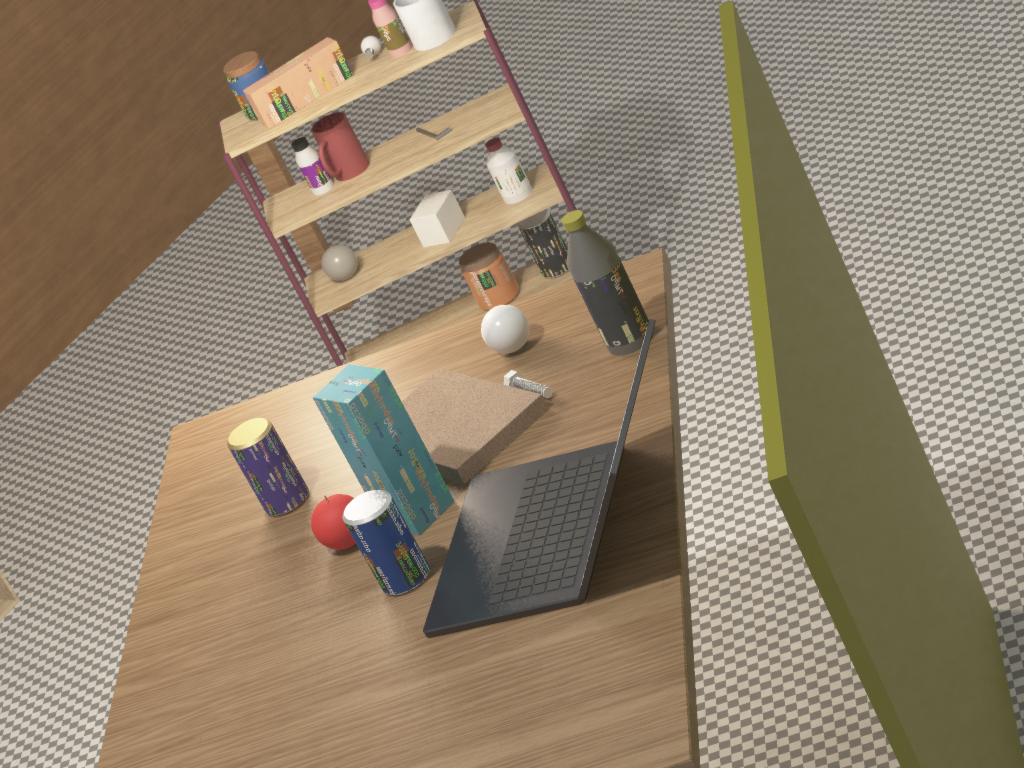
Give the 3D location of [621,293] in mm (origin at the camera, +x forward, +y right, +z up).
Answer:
(3748, 144, 119)

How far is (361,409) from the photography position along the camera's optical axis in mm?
3544

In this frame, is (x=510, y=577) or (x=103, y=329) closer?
(x=510, y=577)

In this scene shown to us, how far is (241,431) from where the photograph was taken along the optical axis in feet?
12.444

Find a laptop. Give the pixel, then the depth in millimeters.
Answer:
(529,534), 3502 millimeters

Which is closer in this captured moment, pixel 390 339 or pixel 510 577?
pixel 510 577

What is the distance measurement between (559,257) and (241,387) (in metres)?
0.934

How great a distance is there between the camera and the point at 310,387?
160.86 inches

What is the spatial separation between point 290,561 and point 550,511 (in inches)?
15.42

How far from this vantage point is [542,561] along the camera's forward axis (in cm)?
344.1

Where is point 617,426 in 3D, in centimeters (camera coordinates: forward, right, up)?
(365.0, 13.5, -5.4)

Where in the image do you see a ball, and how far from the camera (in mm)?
(505,329), 3880 mm

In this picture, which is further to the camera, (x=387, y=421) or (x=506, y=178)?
(x=506, y=178)

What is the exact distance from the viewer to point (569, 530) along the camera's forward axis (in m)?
3.474

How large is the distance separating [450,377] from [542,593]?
0.572 m

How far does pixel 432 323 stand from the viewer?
541.6 cm

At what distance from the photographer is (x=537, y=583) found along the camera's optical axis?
3.407 metres

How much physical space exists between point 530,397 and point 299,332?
2.359 meters

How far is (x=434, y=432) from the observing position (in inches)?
148.77
